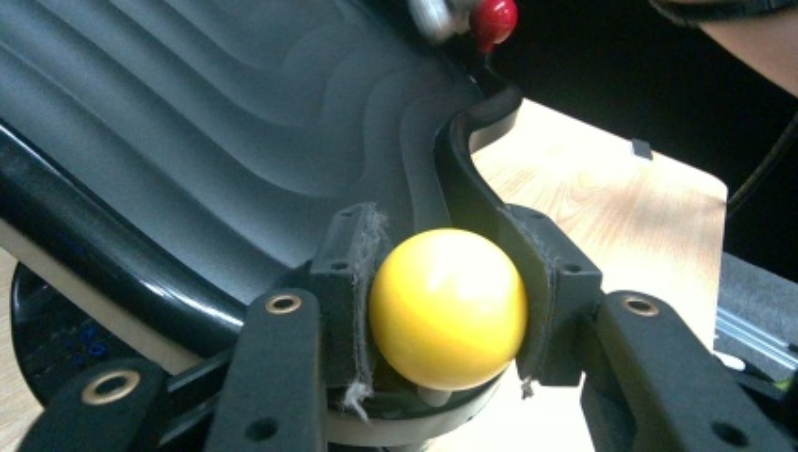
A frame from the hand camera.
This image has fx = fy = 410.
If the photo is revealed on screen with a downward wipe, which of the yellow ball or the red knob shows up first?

The red knob

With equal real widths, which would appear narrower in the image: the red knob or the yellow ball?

The red knob

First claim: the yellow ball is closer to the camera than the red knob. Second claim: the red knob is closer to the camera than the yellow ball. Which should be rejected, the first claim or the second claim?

The second claim

